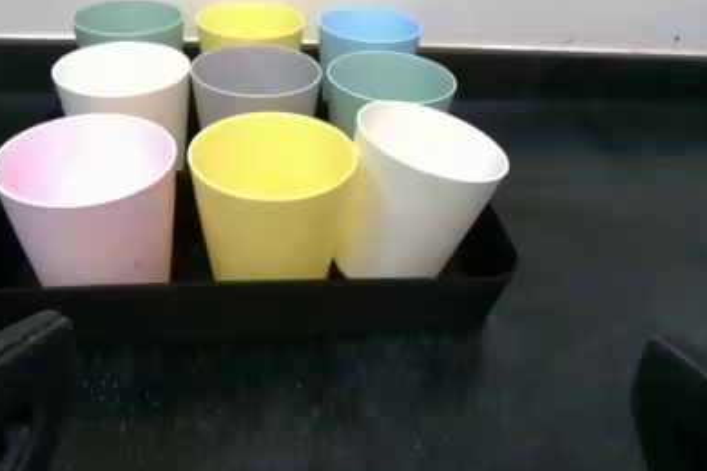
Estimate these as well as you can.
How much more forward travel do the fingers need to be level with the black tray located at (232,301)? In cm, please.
14

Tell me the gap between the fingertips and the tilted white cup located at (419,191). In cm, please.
16

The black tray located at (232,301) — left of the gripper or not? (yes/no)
yes

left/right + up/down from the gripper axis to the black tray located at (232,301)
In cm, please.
left by 5, then down by 9

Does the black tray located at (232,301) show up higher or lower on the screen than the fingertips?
higher

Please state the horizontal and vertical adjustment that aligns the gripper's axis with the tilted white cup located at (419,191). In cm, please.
right by 3, then down by 4

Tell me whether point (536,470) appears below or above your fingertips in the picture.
below

